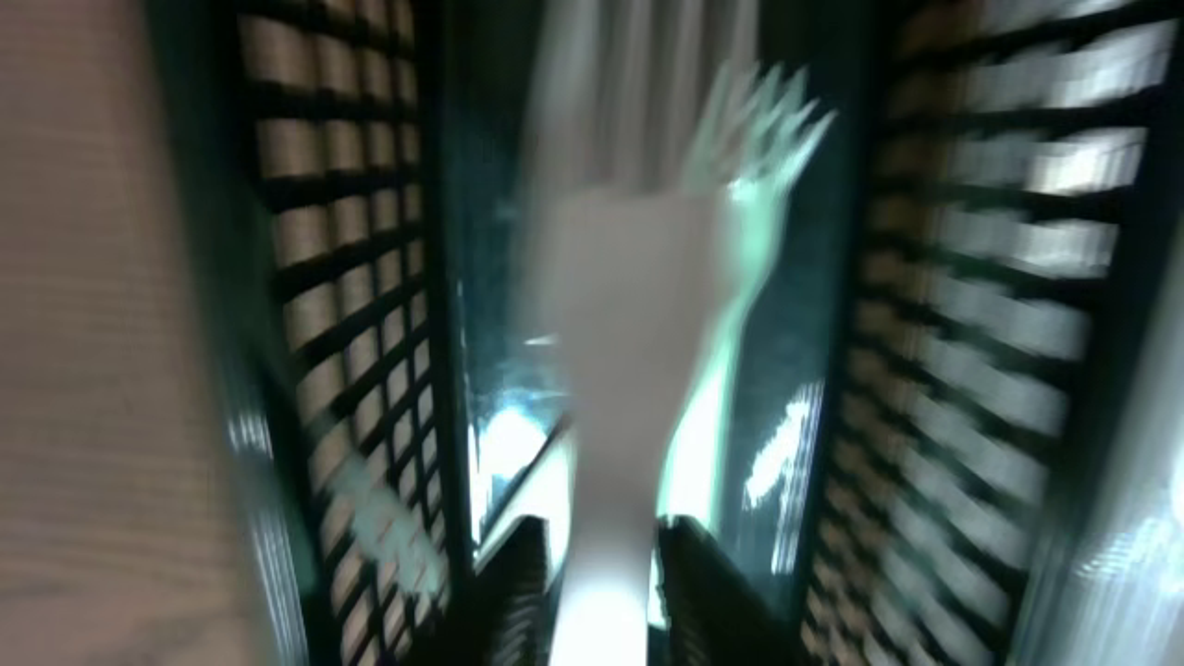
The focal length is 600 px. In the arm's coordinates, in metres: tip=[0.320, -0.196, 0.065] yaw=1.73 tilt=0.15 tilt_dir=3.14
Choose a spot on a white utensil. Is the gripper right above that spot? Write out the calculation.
White utensil: pixel (620, 295)
Where the gripper would land: (588, 400)
Error right in the picture ≈ 0.007 m
Error up in the picture ≈ 0.027 m
Picture right, in the arm's axes = (cos(yaw), sin(yaw)) = (cos(1.73), sin(1.73)) = (-0.159, 0.987)
Picture up, in the arm's axes = (-sin(yaw), cos(yaw)) = (-0.987, -0.159)
Move = error right * picture right + error up * picture up = 0.007 * (-0.159, 0.987) + 0.027 * (-0.987, -0.159) = (-0.028, 0.003) m
Target = tip + move = (0.320, -0.196) + (-0.028, 0.003) = (0.292, -0.193) m
Length of the move = sqrt((-0.028)^2 + 0.003^2) = 0.028 m
Lined up (within 0.02 m)? 0.028 >= 0.02, so no
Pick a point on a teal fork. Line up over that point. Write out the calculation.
Teal fork: pixel (752, 221)
Where the gripper would land: (588, 400)
Error right in the picture ≈ 0.039 m
Error up in the picture ≈ 0.044 m
Picture right, in the arm's axes = (cos(yaw), sin(yaw)) = (cos(1.73), sin(1.73)) = (-0.159, 0.987)
Picture up, in the arm's axes = (-sin(yaw), cos(yaw)) = (-0.987, -0.159)
Move = error right * picture right + error up * picture up = 0.039 * (-0.159, 0.987) + 0.044 * (-0.987, -0.159) = (-0.050, 0.031) m
Target = tip + move = (0.320, -0.196) + (-0.050, 0.031) = (0.270, -0.165) m
Length of the move = sqrt((-0.050)^2 + 0.031^2) = 0.059 m
Lined up already (within 0.02 m)? 0.059 >= 0.02, so no
